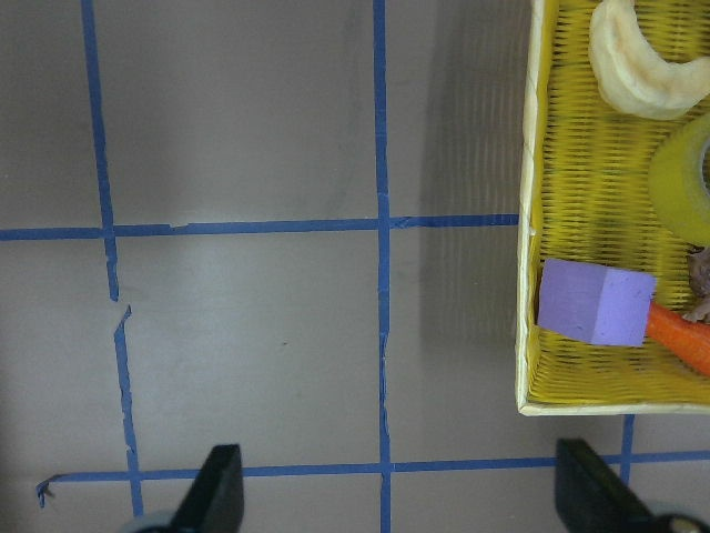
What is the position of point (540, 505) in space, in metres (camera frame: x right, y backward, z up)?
(0.183, -0.512, -0.238)

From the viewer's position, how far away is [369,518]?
0.511 m

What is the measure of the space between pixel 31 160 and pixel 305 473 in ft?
1.237

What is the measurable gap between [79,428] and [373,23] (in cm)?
45.6

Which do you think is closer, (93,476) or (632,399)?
(632,399)

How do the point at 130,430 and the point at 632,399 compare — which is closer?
the point at 632,399

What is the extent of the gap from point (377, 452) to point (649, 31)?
44.4cm

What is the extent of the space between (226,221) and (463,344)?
24.3 centimetres

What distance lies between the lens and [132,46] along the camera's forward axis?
1.404 feet

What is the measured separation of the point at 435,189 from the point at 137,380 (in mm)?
327

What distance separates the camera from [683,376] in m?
0.460

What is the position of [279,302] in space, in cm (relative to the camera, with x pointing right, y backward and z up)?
(-7.1, -47.1, -3.3)

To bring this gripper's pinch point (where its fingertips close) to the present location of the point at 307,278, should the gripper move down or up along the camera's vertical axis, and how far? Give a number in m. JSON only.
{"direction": "up", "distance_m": 0.047}

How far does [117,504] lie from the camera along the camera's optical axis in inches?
19.96

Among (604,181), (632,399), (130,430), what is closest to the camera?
(632,399)

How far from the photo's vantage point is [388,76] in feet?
1.435

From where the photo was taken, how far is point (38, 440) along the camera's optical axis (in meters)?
0.493

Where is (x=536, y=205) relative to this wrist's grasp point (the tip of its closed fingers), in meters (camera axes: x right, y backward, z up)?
(0.131, -0.251, 0.106)

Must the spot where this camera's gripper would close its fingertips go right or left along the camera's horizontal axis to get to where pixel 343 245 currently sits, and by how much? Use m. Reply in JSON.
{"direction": "left", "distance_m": 0.024}

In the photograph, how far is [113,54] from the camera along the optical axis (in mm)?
429

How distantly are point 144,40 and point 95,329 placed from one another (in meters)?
0.257

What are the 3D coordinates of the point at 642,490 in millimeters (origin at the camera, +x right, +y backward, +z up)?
(285, -512, -223)

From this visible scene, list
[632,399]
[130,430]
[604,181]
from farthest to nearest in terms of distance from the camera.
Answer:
[130,430] → [604,181] → [632,399]

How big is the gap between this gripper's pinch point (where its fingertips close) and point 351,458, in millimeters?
364

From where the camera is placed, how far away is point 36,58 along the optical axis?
427 millimetres

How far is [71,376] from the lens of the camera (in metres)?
0.481

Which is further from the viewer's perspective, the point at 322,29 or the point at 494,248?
the point at 494,248
